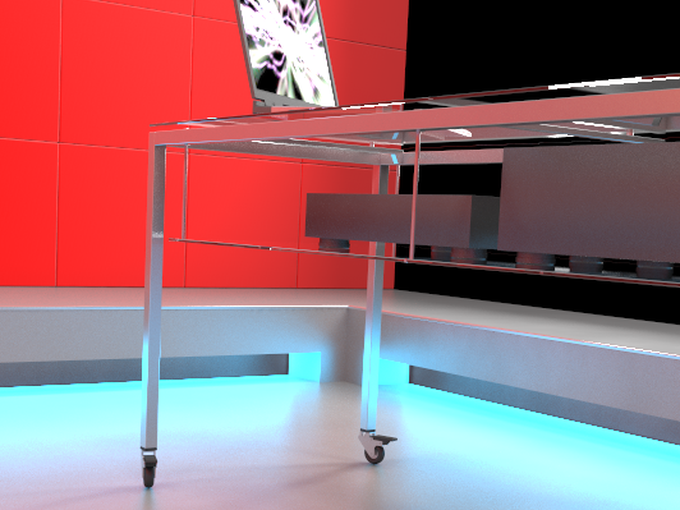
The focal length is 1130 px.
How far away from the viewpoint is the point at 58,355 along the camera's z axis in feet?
10.4

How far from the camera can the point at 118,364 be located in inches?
138

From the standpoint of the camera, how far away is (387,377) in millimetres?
3719

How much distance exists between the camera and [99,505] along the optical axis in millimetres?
2006

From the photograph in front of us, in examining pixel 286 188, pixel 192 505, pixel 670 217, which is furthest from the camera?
pixel 286 188

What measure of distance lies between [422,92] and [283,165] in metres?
0.68

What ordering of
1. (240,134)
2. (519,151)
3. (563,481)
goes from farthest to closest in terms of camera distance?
(563,481)
(240,134)
(519,151)

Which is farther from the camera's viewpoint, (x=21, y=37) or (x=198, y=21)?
(x=198, y=21)

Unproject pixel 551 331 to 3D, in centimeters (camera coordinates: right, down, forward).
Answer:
(59, 21, 314)

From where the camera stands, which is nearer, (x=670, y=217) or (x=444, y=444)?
(x=670, y=217)

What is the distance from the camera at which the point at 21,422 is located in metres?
2.76

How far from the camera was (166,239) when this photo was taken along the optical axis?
167 inches

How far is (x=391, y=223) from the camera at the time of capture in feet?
5.87

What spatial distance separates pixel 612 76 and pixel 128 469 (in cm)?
233

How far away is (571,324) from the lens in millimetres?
3447

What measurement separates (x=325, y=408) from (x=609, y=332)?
0.83 metres

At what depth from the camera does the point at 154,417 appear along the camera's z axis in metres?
2.16

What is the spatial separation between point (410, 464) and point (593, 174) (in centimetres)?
118

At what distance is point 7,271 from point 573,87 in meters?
2.98

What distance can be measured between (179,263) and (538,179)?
288 cm

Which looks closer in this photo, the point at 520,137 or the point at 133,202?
the point at 520,137

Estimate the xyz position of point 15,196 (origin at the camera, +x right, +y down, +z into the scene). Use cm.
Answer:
(-110, -20, 390)

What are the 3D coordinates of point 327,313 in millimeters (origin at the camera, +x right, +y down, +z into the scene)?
(-39, 192, 3690)
